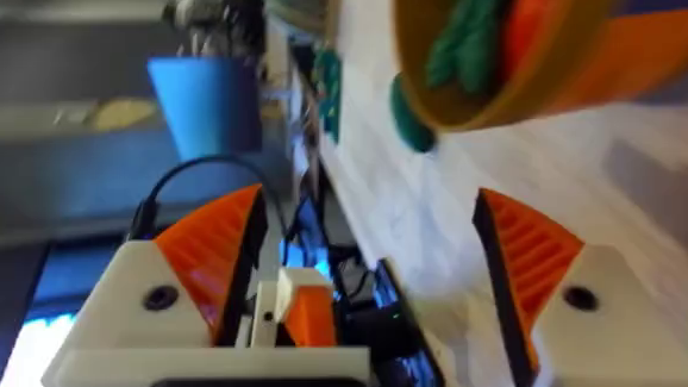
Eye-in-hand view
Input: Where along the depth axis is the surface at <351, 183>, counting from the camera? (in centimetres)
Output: The depth is 80.9 centimetres.
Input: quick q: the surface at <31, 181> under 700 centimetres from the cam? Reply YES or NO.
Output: YES.
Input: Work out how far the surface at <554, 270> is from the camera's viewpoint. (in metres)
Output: Estimated at 0.113 metres.
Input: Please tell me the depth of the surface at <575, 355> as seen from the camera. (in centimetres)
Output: Approximately 8.7 centimetres.
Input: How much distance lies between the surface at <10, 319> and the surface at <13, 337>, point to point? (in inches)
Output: Best guess: 6.2 inches.
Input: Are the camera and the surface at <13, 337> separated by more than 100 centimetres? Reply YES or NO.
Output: YES.
